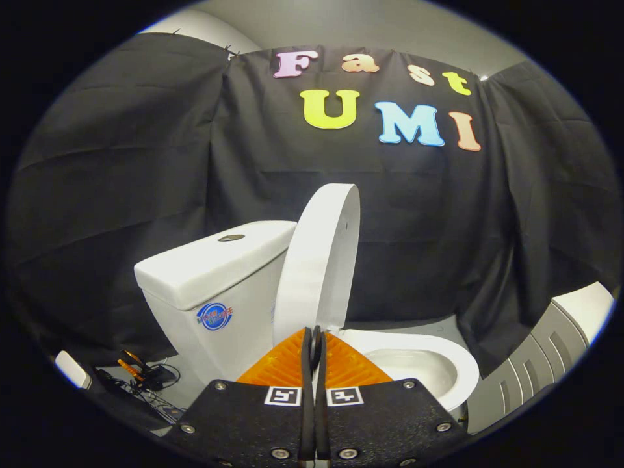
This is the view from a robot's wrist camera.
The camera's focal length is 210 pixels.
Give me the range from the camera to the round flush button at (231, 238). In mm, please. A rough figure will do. 333 millimeters
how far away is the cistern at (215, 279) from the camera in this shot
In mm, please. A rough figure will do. 215 millimeters
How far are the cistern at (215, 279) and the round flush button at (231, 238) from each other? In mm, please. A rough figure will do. 130 millimeters
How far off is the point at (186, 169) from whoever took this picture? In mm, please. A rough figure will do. 869 millimeters
